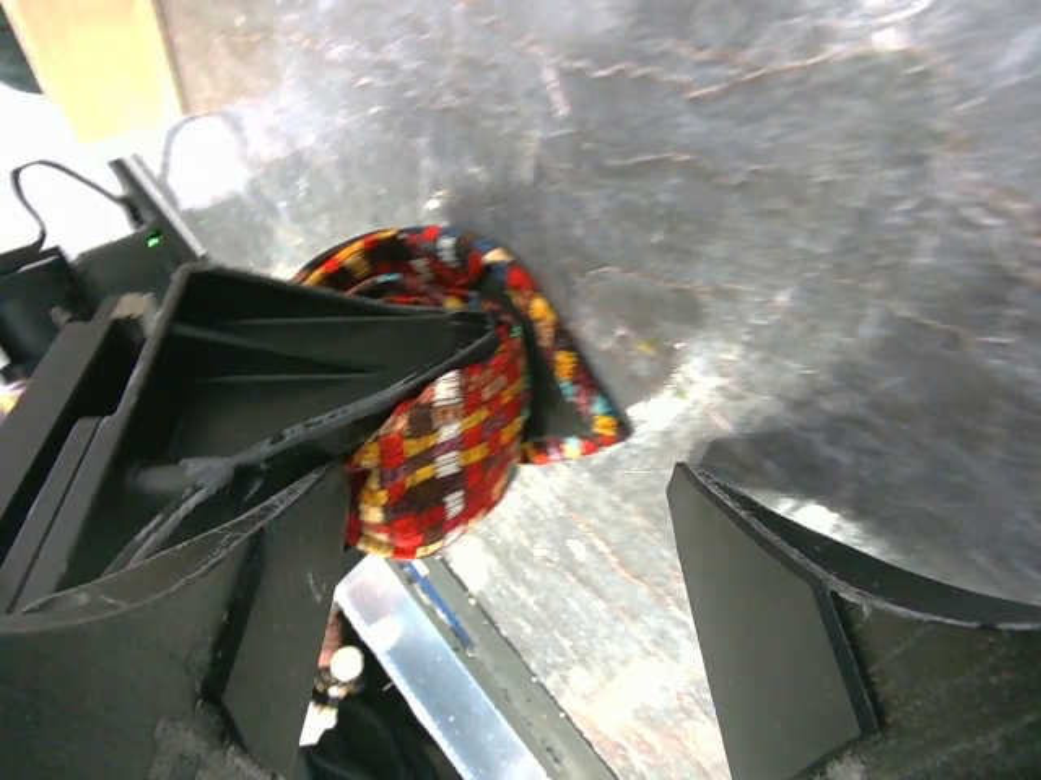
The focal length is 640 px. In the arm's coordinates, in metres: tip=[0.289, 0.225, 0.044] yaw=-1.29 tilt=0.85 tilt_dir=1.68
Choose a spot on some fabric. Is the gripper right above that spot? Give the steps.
Fabric: pixel (431, 472)
Where the gripper would land: (601, 415)
Offset right in the picture ≈ -0.020 m
Offset up in the picture ≈ -0.007 m
Picture right, in the arm's axes = (cos(yaw), sin(yaw)) = (cos(-1.29), sin(-1.29)) = (0.277, -0.961)
Picture up, in the arm's axes = (-sin(yaw), cos(yaw)) = (0.961, 0.277)
Move = offset right * picture right + offset up * picture up = -0.020 * (0.277, -0.961) + (-0.007) * (0.961, 0.277) = (-0.012, 0.017) m
Target = tip + move = (0.289, 0.225) + (-0.012, 0.017) = (0.277, 0.242) m
Length of the move = sqrt((-0.012)^2 + 0.017^2) = 0.021 m
Lined up (within 0.02 m)? 0.021 >= 0.02, so no
